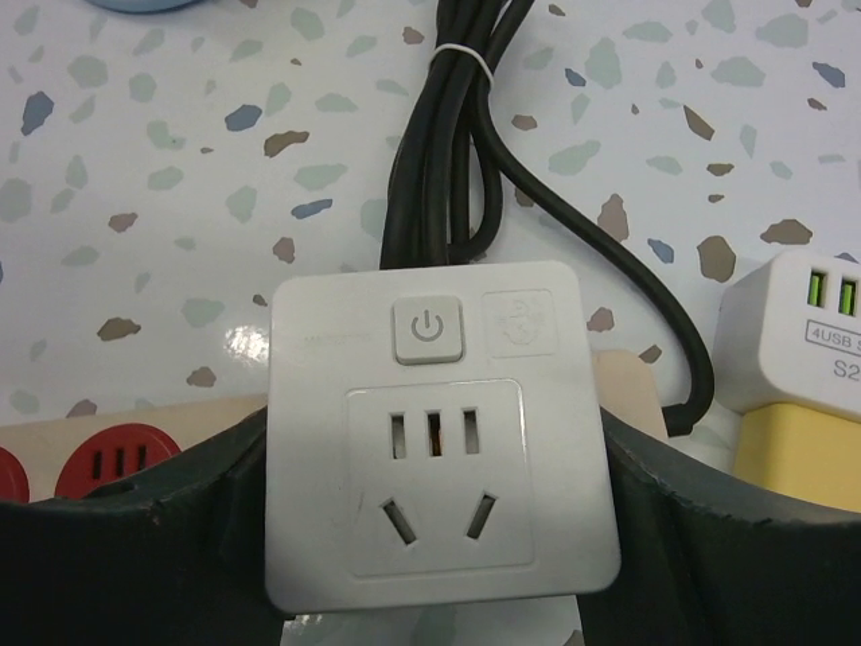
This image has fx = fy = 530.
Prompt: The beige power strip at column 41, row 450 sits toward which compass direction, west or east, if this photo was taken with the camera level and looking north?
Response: west

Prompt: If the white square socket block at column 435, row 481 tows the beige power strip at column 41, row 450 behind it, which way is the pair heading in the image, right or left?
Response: right

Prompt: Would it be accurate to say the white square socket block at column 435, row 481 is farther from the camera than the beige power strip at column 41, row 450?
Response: no

